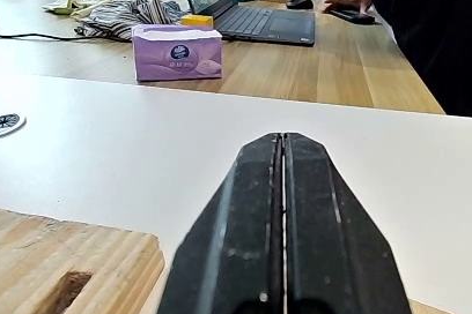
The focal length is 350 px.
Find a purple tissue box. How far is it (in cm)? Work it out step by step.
Pixel: (171, 52)
Endpoints: (134, 52), (220, 52)
Span in the image = 220 - 134 = 86 px
True span ≈ 11.9 cm
Distance = focal length × true span / span in the image = 350 × 11.9 / 86 = 48.4 cm
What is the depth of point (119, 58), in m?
0.601
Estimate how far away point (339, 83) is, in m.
0.570
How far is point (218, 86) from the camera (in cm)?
52.5
